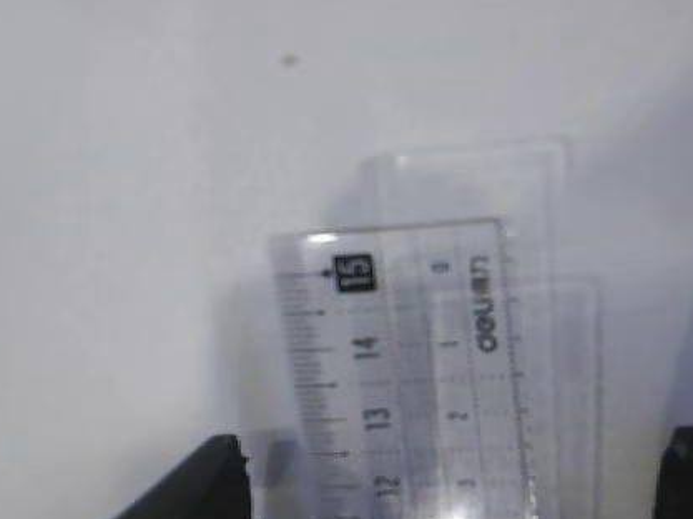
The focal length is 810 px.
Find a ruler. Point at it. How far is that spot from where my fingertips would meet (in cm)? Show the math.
Where the fingertips would meet: at (448, 455), depth ≈ 12.1 cm
Ruler: at (399, 315), depth ≈ 10.0 cm
Forward = object depth - fingertip depth = 10.0 - 12.1 = -2.1 cm
Right of the fingertips ≈ -0.6 cm
Down from the fingertips ≈ -2.2 cm
Total distance = sqrt(forward^2 + right^2 + down^2) = sqrt((-2.1)^2 + (-0.6)^2 + (-2.2)^2) = 3.1 cm
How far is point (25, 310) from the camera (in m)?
0.126
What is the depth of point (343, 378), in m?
0.103
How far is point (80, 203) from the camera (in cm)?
12.2
